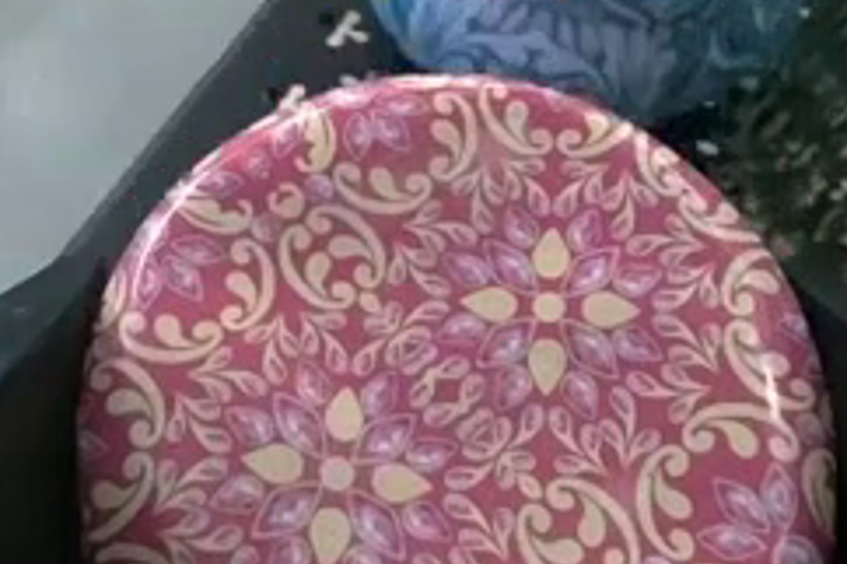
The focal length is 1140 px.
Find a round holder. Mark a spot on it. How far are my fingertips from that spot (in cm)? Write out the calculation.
Where the fingertips would meet: pixel (445, 341), depth ≈ 11.0 cm
Round holder: pixel (453, 429), depth ≈ 8.3 cm
Ahead = object depth - fingertip depth = 8.3 - 11.0 = -2.7 cm
Right of the fingertips ≈ -0.2 cm
Down from the fingertips ≈ 0.2 cm
Total distance = √(ahead² + right² + down²) = √((-2.7)² + (-0.2)² + 0.2²) = 2.7 cm
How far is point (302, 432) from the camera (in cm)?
8.3
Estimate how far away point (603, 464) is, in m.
0.082
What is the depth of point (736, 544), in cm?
7.9
